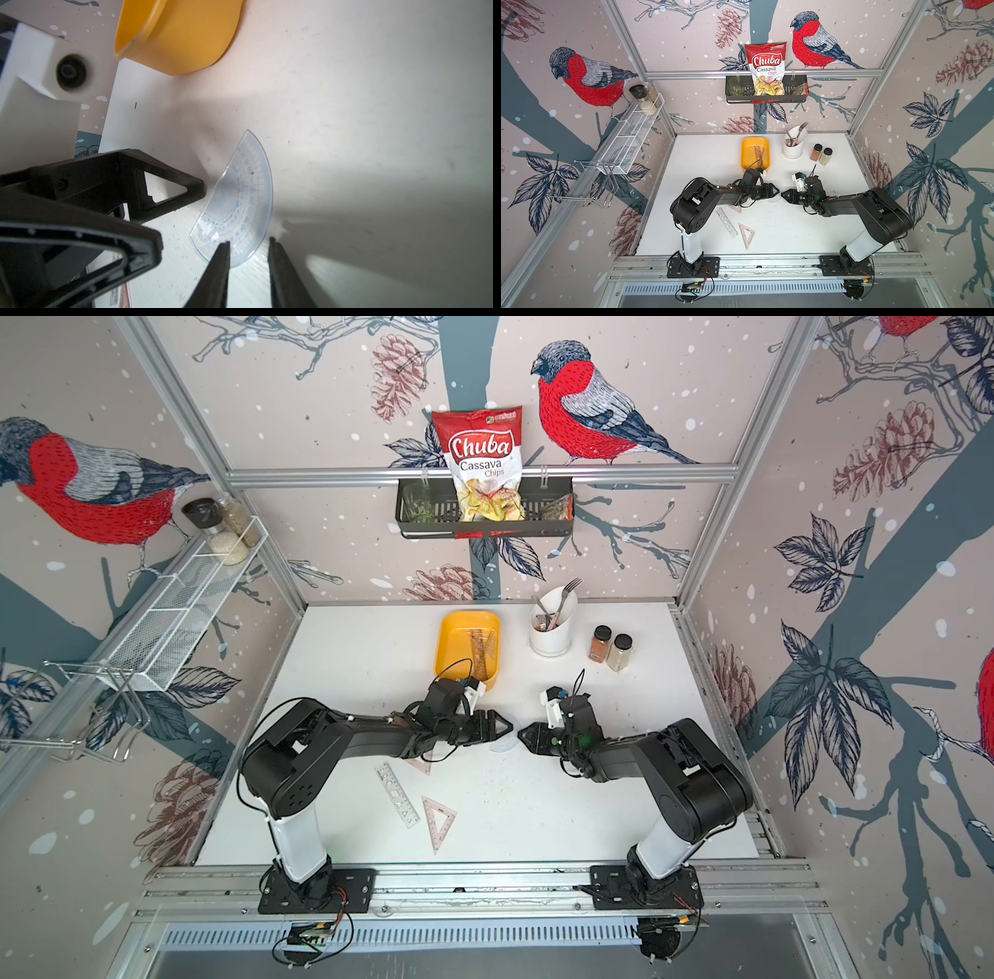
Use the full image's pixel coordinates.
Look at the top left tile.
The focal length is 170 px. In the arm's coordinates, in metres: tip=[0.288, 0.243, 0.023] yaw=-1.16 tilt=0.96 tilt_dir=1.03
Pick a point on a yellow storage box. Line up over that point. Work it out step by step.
Yellow storage box: at (173, 34)
Going straight down, the gripper lands at: (263, 246)
Offset right in the picture ≈ -0.042 m
Offset up in the picture ≈ 0.135 m
Picture right, in the arm's axes = (cos(yaw), sin(yaw)) = (cos(-1.16), sin(-1.16)) = (0.399, -0.917)
Picture up, in the arm's axes = (-sin(yaw), cos(yaw)) = (0.917, 0.399)
Move = offset right × picture right + offset up × picture up = -0.042 × (0.399, -0.917) + 0.135 × (0.917, 0.399) = (0.107, 0.092) m
Target = tip + move = (0.288, 0.243) + (0.107, 0.092) = (0.395, 0.335) m
Distance to move = √(0.107² + 0.092²) = 0.141 m
Already lined up (within 0.02 m)? 0.141 ≥ 0.02, so no
